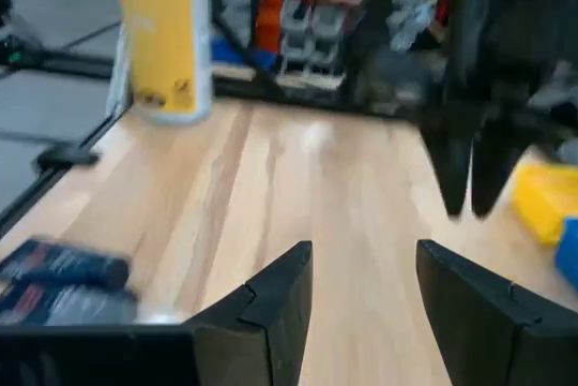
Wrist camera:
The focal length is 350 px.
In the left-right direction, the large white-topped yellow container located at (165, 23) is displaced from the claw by 21.6 cm to the left.
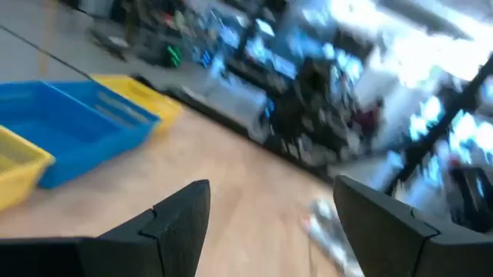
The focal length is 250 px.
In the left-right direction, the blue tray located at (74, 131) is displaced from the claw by 26.5 cm to the left.
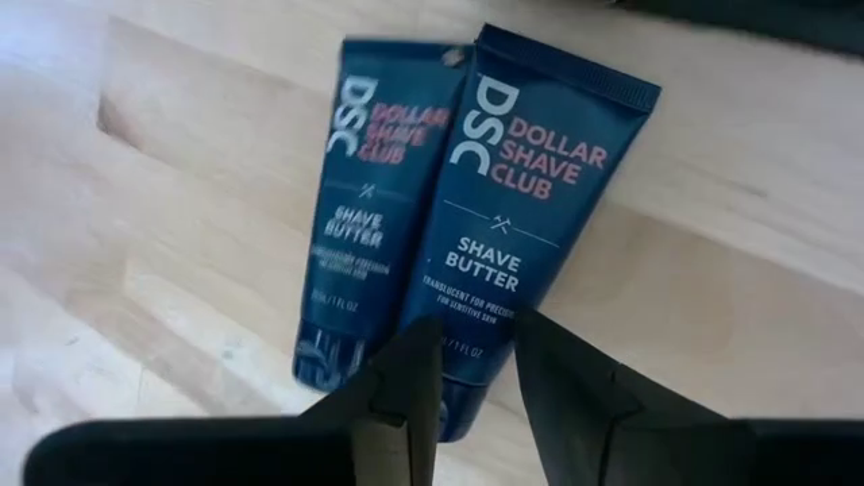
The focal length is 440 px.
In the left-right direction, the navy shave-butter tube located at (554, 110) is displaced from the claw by 1.7 cm to the right.
